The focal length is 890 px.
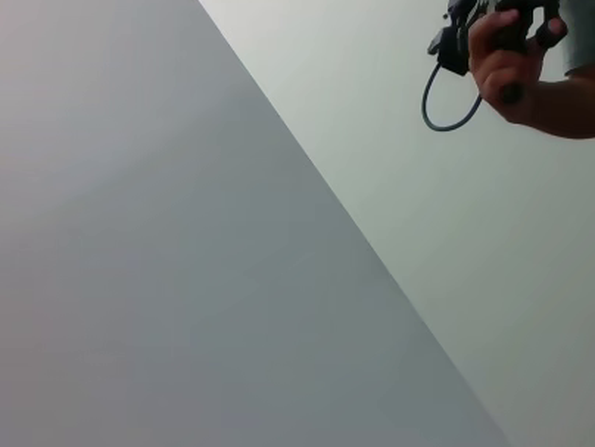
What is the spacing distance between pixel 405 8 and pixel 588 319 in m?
0.900

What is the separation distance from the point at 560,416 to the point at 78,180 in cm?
154.1

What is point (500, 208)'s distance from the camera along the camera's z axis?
2182mm

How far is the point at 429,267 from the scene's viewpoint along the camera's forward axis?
220.0cm

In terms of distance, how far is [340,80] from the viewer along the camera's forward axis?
232.3cm

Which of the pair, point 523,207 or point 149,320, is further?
point 523,207

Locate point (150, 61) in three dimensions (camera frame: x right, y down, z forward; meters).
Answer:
(-0.141, -0.157, 0.868)

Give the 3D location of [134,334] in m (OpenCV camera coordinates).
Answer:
(-0.152, 0.104, 0.844)

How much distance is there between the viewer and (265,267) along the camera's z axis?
82.5 centimetres

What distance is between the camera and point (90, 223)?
864 mm

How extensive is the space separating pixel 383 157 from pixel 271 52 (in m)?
0.420

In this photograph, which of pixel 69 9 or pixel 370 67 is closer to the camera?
pixel 69 9

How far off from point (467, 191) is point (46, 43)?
1477 millimetres

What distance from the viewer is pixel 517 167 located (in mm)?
2186

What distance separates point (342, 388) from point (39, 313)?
0.301 metres

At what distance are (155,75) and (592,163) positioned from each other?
1533 mm

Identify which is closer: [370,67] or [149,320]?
[149,320]

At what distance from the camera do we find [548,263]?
2.137m

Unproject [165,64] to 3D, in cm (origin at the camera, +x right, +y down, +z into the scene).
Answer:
(-12.7, -15.3, 86.5)

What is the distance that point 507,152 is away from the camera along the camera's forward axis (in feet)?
7.208

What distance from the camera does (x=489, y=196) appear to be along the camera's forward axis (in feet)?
7.190
